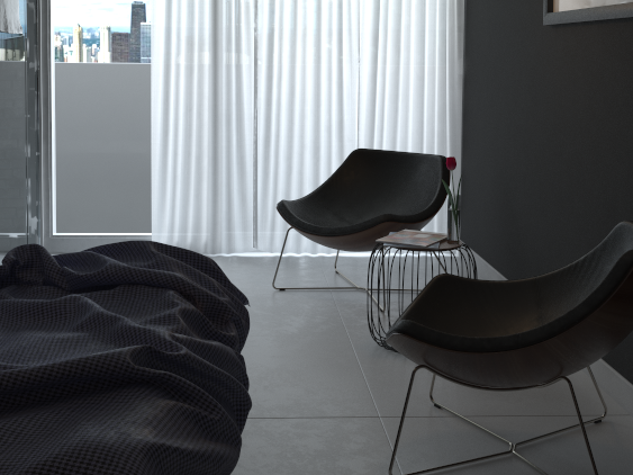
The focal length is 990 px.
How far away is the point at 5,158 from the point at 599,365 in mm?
3001

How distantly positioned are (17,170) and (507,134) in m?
2.57

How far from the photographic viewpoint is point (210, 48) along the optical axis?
5.74 meters

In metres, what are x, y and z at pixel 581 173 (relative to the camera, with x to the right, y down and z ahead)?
(1.03, -0.25, 3.89)

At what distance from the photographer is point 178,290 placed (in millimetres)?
2614

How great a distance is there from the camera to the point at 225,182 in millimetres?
5872

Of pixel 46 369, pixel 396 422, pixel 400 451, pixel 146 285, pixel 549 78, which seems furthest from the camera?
pixel 549 78

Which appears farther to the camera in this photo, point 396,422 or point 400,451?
point 396,422

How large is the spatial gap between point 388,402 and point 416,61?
2832 millimetres

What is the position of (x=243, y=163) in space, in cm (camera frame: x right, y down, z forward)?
(-43, -44, 585)

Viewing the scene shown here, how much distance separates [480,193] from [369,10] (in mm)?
1272

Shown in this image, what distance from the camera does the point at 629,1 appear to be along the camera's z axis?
132 inches

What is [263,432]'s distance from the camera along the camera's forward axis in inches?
127

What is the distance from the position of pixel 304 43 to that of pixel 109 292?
11.2 ft

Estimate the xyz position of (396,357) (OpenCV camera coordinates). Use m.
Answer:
(0.32, 0.47, 4.05)

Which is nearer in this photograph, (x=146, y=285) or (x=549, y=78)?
(x=146, y=285)

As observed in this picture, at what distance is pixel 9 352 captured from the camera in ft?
7.44

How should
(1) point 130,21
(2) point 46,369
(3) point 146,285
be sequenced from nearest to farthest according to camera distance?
(2) point 46,369 < (3) point 146,285 < (1) point 130,21

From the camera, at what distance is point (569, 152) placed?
4.03 m

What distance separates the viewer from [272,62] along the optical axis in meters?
5.73

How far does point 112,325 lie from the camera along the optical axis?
7.68ft

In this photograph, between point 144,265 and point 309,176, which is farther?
point 309,176

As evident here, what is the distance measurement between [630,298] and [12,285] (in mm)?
1685
